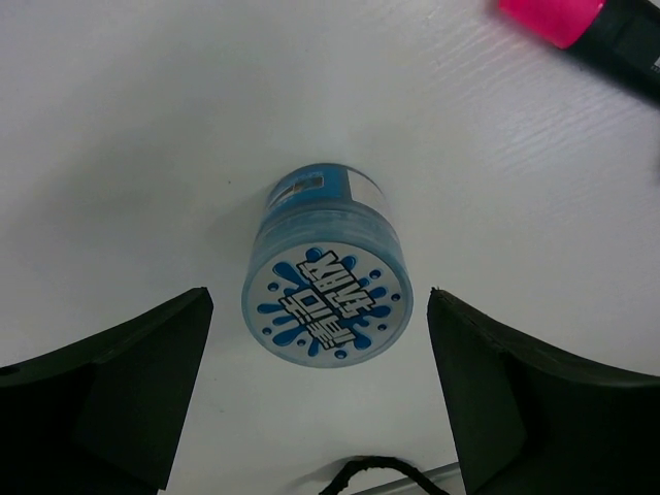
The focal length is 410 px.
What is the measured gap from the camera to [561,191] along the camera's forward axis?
0.202m

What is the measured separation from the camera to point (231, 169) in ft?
0.635

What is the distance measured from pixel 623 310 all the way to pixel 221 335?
0.246 m

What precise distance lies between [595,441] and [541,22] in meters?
0.156

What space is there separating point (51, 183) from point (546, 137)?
0.239m

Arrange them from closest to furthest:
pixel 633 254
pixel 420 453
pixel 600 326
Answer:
pixel 633 254, pixel 600 326, pixel 420 453

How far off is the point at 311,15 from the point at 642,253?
214 millimetres

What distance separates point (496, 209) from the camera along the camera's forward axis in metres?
0.207

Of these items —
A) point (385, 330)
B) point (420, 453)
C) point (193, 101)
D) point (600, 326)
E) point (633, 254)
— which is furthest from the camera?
point (420, 453)

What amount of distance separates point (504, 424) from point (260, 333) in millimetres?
97

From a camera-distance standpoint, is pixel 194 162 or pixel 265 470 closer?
pixel 194 162

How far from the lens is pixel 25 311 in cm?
23.6

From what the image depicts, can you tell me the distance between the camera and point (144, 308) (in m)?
0.235

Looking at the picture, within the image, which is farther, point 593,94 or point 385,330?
point 593,94

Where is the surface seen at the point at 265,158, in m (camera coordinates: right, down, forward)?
(-0.032, -0.042, 0.191)

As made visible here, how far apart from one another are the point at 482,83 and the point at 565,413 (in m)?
0.153

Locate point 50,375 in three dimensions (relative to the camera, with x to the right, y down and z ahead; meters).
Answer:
(-0.050, 0.023, 0.071)

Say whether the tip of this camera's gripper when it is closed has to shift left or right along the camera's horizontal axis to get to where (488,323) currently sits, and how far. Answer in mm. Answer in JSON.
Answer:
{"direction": "right", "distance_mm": 48}

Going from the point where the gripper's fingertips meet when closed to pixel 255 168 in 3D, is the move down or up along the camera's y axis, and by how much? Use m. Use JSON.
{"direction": "up", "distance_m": 0.057}

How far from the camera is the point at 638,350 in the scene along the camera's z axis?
0.854 ft

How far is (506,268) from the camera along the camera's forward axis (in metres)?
0.226

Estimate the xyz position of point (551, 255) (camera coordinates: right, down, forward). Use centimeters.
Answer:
(12.0, 0.4, 22.2)

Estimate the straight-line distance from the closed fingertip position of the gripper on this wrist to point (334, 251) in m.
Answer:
0.022

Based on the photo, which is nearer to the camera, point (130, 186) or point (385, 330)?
point (385, 330)

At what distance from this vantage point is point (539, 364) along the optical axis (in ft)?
0.254

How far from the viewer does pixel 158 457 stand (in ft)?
0.351

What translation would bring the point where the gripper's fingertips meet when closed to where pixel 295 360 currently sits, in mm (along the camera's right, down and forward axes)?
(-9, 27, 15)
